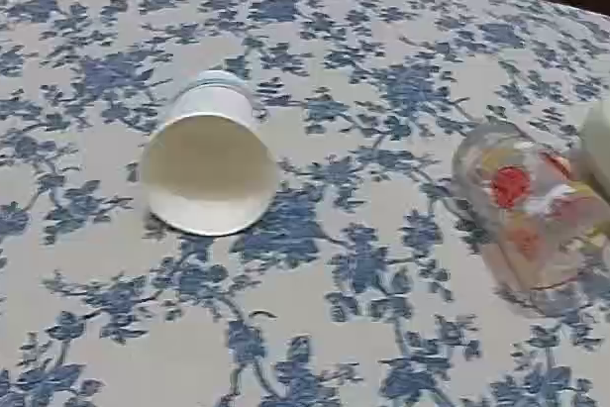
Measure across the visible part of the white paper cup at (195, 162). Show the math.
True size ≈ 6.6 cm
Edge pixels: (141, 184), (260, 137)
Size in the image = √((260 - 141)² + (184 - 137)²) = 128 px
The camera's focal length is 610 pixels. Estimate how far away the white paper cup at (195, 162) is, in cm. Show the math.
Depth = focal length · true size / size in the image = 610 · 6.6 / 128 = 31.5 cm
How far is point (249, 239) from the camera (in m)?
0.324
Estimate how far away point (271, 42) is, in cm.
50.0
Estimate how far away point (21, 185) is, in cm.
33.8
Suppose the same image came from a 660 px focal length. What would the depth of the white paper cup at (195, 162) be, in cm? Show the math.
Depth = focal length · true size / size in the image = 660 · 6.6 / 128 = 34.0 cm
